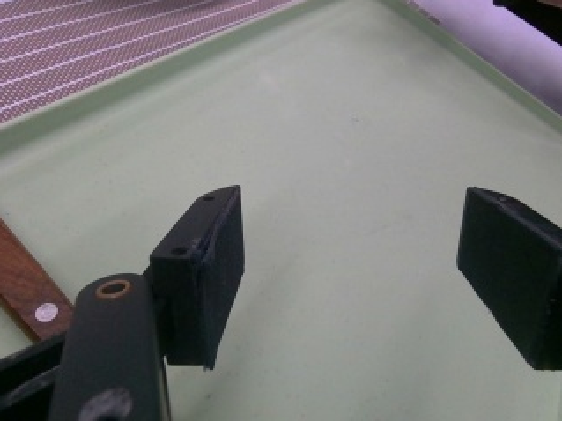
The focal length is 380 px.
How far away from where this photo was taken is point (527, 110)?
1.042 ft

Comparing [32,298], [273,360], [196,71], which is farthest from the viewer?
[196,71]

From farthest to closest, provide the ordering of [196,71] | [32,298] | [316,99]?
[316,99]
[196,71]
[32,298]

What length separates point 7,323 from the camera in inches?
5.11

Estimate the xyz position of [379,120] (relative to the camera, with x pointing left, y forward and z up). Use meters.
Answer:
(-0.065, 0.248, 0.059)

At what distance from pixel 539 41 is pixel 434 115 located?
0.28 m

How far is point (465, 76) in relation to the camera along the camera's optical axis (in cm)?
31.8

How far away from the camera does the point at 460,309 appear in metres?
0.18

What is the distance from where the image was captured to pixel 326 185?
203 mm

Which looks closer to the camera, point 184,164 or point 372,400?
point 372,400

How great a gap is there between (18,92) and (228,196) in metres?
0.14

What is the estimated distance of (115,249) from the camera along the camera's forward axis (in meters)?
0.15

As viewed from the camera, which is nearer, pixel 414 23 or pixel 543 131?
pixel 543 131

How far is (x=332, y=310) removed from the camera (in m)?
0.16

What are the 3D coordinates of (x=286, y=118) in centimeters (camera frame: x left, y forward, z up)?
(-0.4, 22.1, 5.3)

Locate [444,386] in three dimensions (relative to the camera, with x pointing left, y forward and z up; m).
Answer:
(-0.071, 0.160, -0.077)

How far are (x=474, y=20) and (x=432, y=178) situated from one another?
279 millimetres

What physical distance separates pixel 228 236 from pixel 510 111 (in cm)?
31.4

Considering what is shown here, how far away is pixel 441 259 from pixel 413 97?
0.13 meters

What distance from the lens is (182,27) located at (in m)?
0.24

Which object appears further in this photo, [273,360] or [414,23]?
[414,23]

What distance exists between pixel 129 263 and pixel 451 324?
147 millimetres

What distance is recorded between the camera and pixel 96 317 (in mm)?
64
